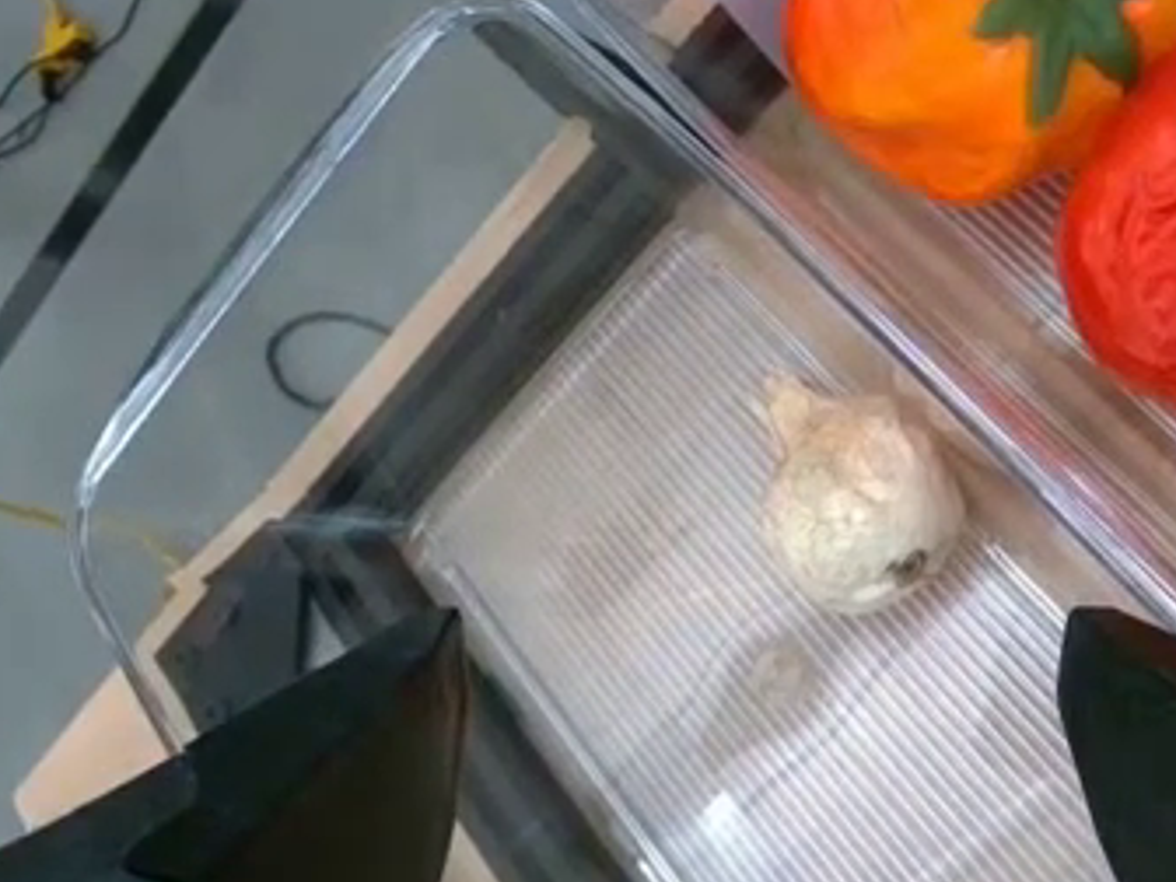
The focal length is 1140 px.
> Relative to the orange pepper, is the small garlic bulb up or down in the image?
down
> Is the small garlic bulb more than 2.4 centimetres wide from edge to edge?
yes
> Does the orange pepper need moving right or left to be centred horizontally in the frame?
left
